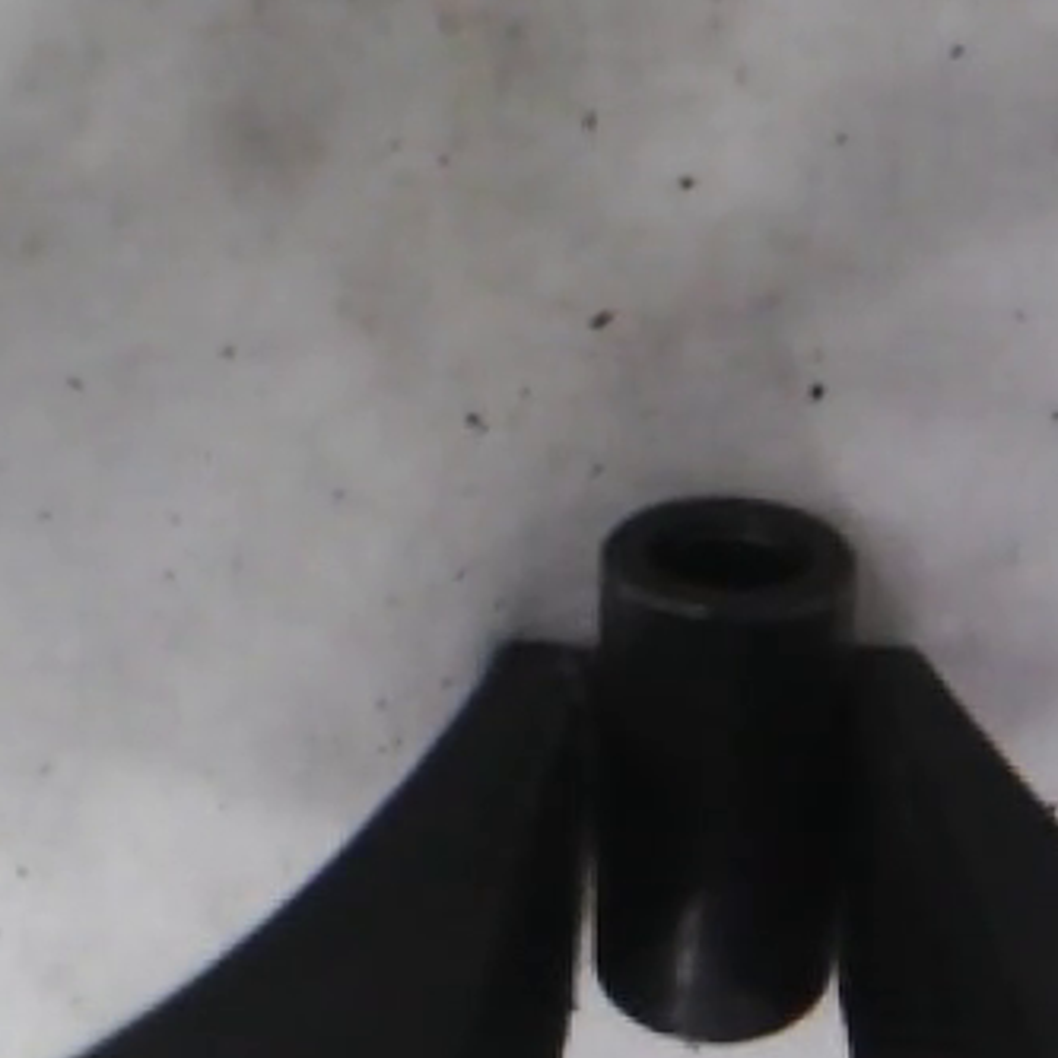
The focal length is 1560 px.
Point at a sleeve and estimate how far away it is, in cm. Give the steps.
Position in the image: (722, 805)
Edges: (722, 497), (722, 1043)
Apparent size = 1043 − 497 = 546 px
Real size ≈ 3.7 cm
Distance from the camera = focal length × real size / apparent size = 1560 × 3.7 / 546 = 10.6 cm
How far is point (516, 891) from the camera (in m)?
0.087
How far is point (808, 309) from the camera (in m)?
0.110
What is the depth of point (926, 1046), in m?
0.085
